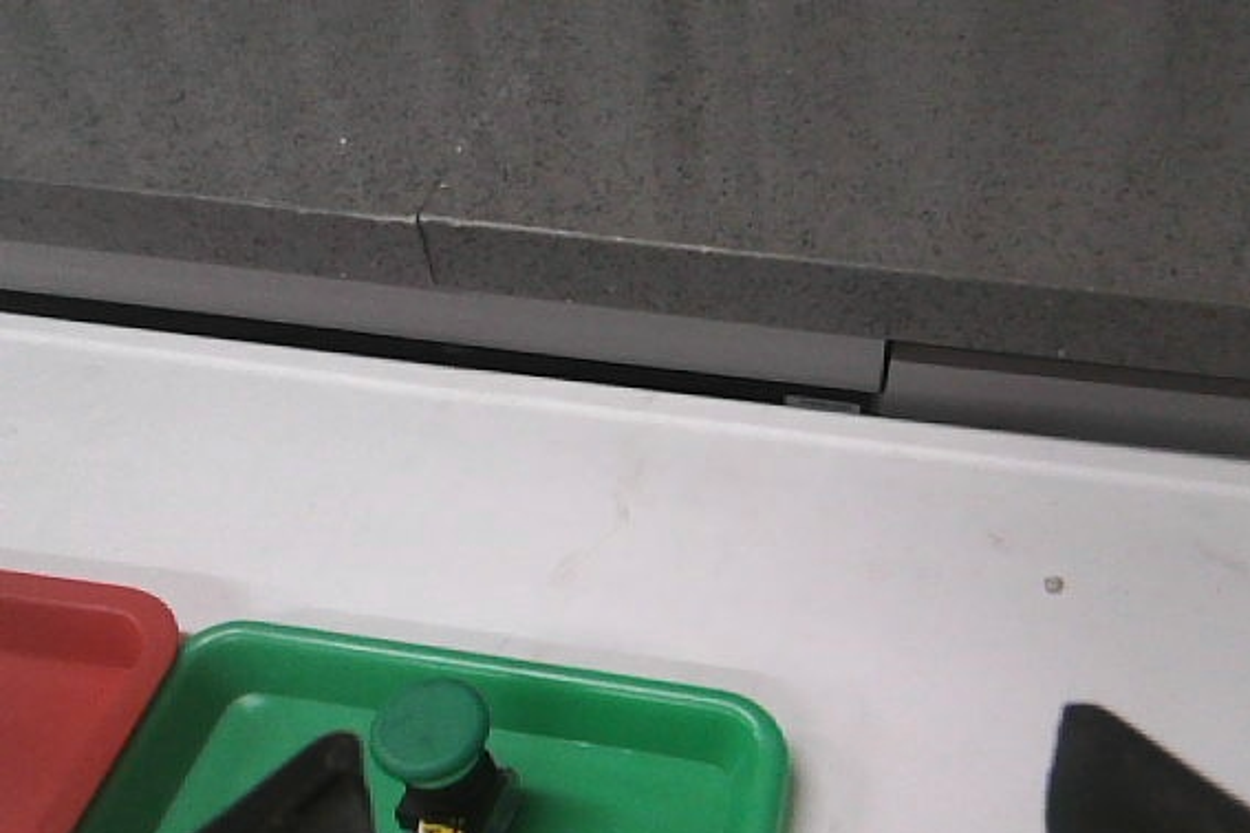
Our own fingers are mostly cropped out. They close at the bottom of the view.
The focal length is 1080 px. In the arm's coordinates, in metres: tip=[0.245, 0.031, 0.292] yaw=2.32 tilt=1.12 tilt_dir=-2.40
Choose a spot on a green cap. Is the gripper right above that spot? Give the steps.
Green cap: pixel (433, 728)
Spot straight below the gripper: below the picture
Offset right in the picture ~ -0.093 m
Offset up in the picture ~ 0.134 m
Picture right, in the arm's axes = (cos(yaw), sin(yaw)) = (cos(2.32), sin(2.32)) = (-0.681, 0.732)
Picture up, in the arm's axes = (-sin(yaw), cos(yaw)) = (-0.732, -0.681)
Move = offset right * picture right + offset up * picture up = -0.093 * (-0.681, 0.732) + 0.134 * (-0.732, -0.681) = (-0.035, -0.159) m
Goal = tip + move = (0.245, 0.031) + (-0.035, -0.159) = (0.210, -0.128) m
Distance to move = sqrt((-0.035)**2 + (-0.159)**2) = 0.163 m
Lined up (within 0.02 m)? 0.163 >= 0.02, so no
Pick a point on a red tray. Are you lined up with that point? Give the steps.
Red tray: pixel (84, 648)
Spot straight below the gripper: below the picture
Offset right in the picture ~ -0.264 m
Offset up in the picture ~ 0.215 m
Picture right, in the arm's axes = (cos(yaw), sin(yaw)) = (cos(2.32), sin(2.32)) = (-0.681, 0.732)
Picture up, in the arm's axes = (-sin(yaw), cos(yaw)) = (-0.732, -0.681)
Move = offset right * picture right + offset up * picture up = -0.264 * (-0.681, 0.732) + 0.215 * (-0.732, -0.681) = (0.022, -0.340) m
Goal = tip + move = (0.245, 0.031) + (0.022, -0.340) = (0.267, -0.309) m
Distance to move = sqrt(0.022**2 + (-0.340)**2) = 0.341 m
Lined up (within 0.02 m)? 0.341 >= 0.02, so no
